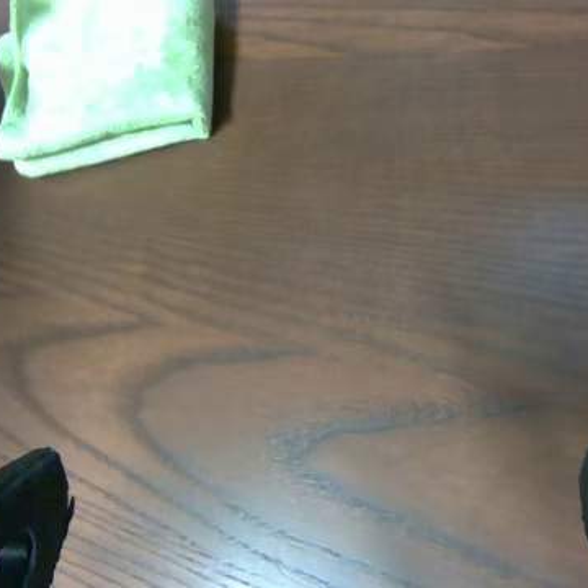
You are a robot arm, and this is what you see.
<question>How far ahead along the tool axis is the cloth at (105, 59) from the TCP (centimetres)? Reply in plain English.</question>
<answer>Estimated 27.9 centimetres.</answer>
<question>In which direction and by how much should the end effector translate sideways to align with the cloth (centimetres)? Reply in plain English.</question>
<answer>From here, 12.8 centimetres to the left.</answer>
<question>How much up-down offset separates the cloth from the TCP's approach line in the tool frame (centimetres)? Reply in plain English.</question>
<answer>Jog 6.7 centimetres up.</answer>
